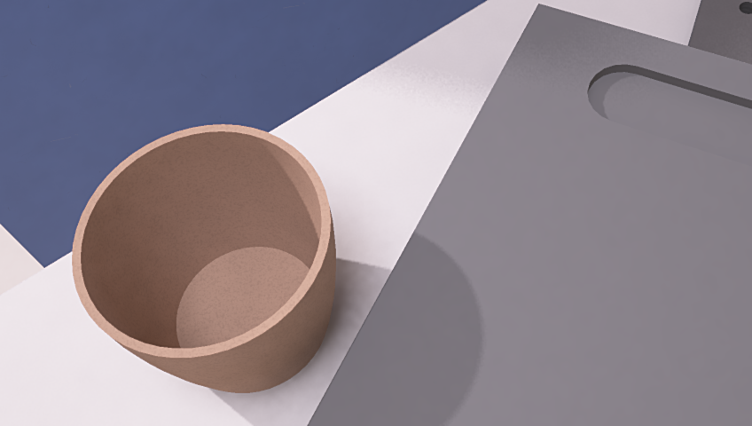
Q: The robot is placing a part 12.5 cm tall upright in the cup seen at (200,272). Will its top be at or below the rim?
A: nope
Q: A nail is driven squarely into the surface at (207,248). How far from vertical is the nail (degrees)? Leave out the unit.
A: 76
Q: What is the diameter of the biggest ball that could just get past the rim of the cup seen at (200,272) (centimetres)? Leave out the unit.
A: 7.7
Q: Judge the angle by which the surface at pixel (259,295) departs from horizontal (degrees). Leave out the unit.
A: 0
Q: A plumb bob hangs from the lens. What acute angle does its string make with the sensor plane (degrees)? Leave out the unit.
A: 59
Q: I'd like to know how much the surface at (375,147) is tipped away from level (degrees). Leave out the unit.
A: 0
